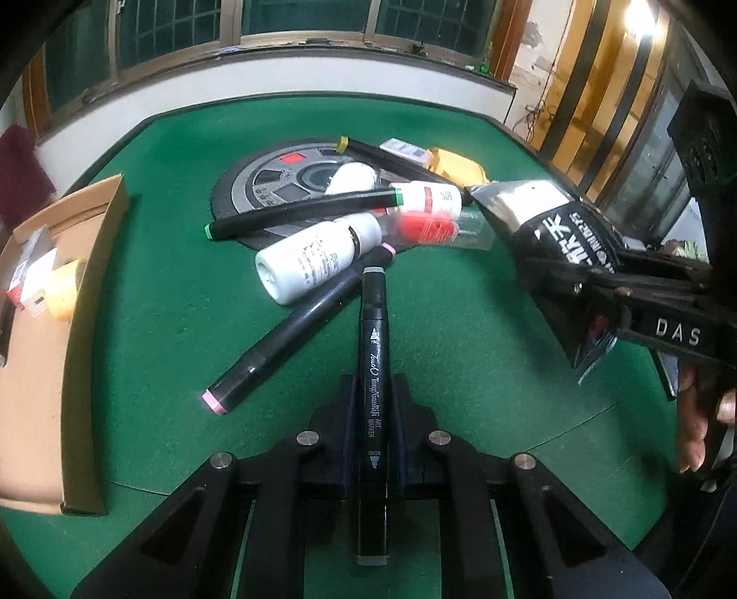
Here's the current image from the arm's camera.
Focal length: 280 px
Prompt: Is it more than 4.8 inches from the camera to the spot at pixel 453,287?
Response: Yes.

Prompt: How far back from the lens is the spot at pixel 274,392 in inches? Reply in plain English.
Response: Somewhere near 5.2 inches.

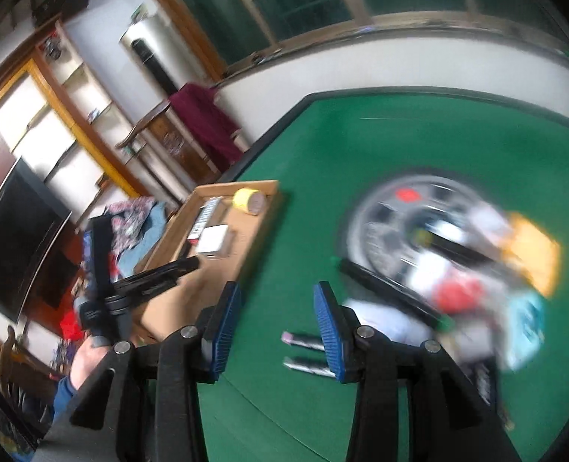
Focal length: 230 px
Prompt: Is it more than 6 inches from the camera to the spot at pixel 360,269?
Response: Yes.

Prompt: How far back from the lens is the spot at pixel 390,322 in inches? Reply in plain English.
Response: Somewhere near 6.7 inches.

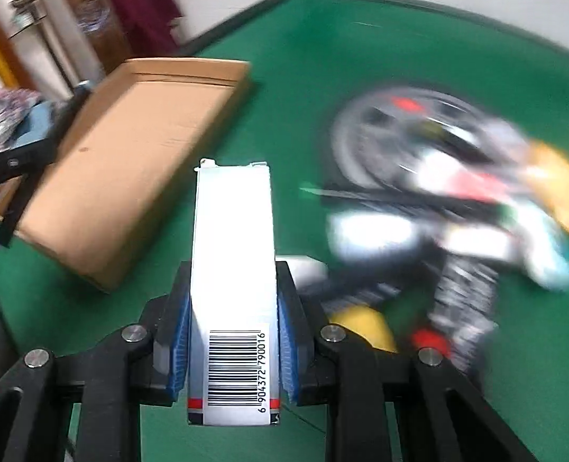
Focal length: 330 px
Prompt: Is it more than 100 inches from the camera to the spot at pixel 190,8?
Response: No.

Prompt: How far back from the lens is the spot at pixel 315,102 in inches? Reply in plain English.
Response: Somewhere near 13.8 inches.

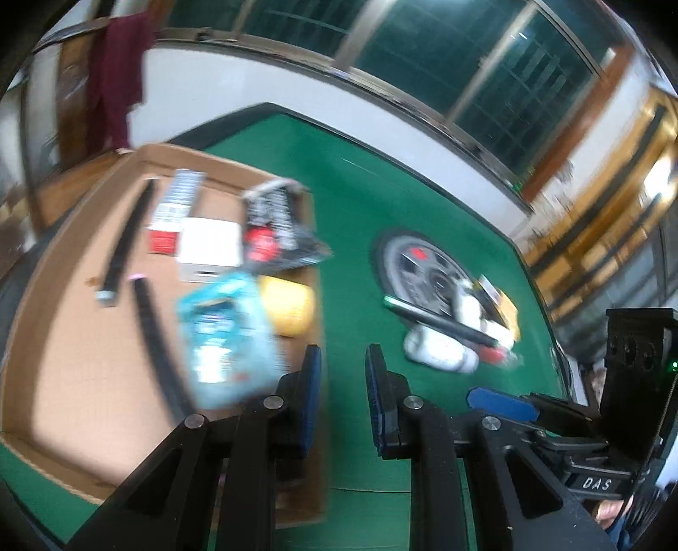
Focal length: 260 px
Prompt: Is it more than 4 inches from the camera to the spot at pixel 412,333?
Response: Yes.

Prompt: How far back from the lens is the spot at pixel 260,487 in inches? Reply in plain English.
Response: Somewhere near 1.7 inches.

